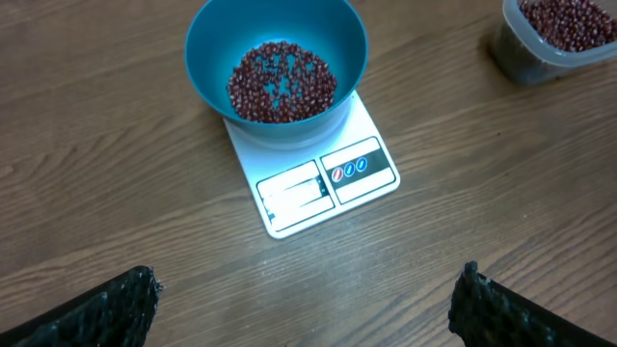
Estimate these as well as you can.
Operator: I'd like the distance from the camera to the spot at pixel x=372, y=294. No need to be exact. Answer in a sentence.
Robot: The range from the camera to the spot at pixel x=372, y=294 is 31 centimeters.
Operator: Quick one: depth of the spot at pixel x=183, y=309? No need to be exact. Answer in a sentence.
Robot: The range from the camera to the spot at pixel x=183, y=309 is 30 centimeters.
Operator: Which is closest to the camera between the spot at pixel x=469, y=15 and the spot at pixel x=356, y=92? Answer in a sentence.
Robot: Of the spot at pixel x=356, y=92 and the spot at pixel x=469, y=15, the one nearer the lens is the spot at pixel x=356, y=92.
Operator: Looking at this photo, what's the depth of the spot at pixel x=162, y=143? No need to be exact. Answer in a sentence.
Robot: The spot at pixel x=162, y=143 lies at roughly 36 centimeters from the camera.
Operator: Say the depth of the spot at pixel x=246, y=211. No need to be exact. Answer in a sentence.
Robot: Along the camera's viewing axis, the spot at pixel x=246, y=211 is 34 centimeters out.
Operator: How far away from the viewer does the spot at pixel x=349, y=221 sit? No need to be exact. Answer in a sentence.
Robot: The estimated depth of the spot at pixel x=349, y=221 from the camera is 34 centimeters.
